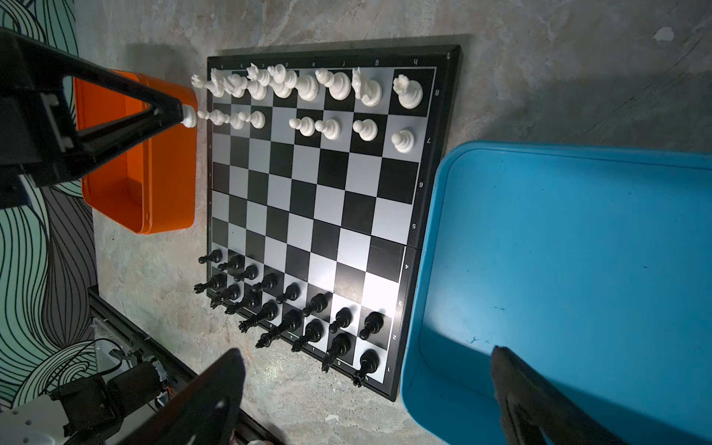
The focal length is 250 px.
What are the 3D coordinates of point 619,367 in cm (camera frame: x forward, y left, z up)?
(16.7, -16.9, -9.3)

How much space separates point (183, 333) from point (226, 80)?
0.391m

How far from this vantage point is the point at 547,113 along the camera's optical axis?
0.170m

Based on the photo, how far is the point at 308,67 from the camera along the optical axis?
228mm

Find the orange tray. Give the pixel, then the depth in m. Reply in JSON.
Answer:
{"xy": [161, 184], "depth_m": 0.316}

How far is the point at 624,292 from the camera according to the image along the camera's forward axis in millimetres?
162

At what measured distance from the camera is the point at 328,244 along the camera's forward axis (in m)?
0.243

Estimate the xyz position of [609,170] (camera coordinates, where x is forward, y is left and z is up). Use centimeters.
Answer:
(15.8, -15.3, 2.9)

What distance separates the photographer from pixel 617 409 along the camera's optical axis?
0.170m

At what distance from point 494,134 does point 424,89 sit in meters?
0.060

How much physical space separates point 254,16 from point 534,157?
0.306m

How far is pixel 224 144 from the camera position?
0.961 feet

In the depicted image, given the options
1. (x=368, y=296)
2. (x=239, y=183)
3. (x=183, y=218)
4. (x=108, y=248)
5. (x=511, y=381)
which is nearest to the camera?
(x=511, y=381)

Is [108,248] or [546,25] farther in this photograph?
[108,248]

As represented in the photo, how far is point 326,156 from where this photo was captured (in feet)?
0.761

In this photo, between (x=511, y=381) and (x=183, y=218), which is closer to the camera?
(x=511, y=381)

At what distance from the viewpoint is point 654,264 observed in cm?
15.4

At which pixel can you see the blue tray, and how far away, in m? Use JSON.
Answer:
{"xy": [577, 231], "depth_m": 0.168}

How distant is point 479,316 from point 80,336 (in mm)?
889
